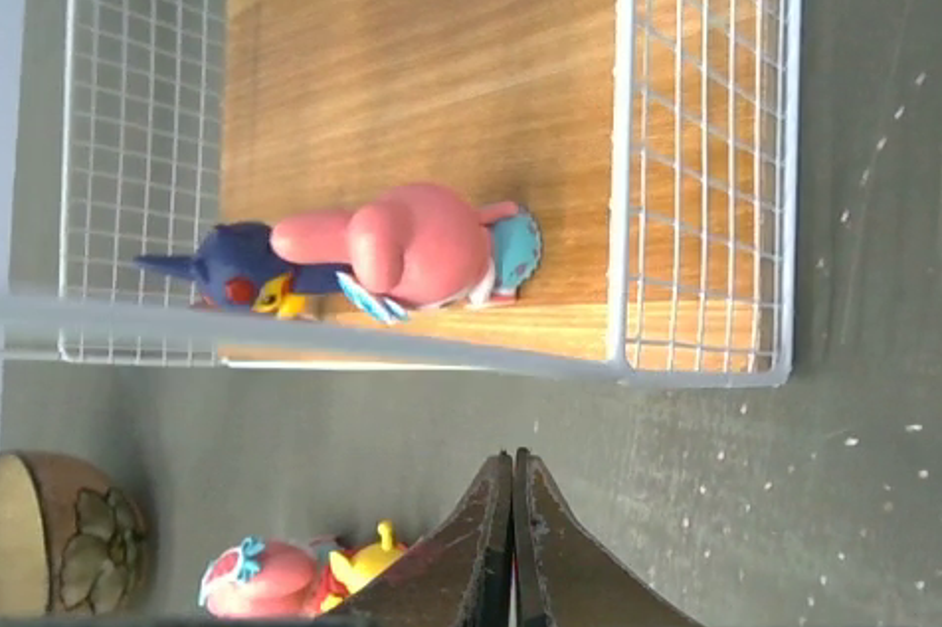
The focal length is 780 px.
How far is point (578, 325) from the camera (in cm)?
24.2
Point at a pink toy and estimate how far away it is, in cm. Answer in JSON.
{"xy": [418, 246], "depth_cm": 21.6}
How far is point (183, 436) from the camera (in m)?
0.444
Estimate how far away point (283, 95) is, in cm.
35.5
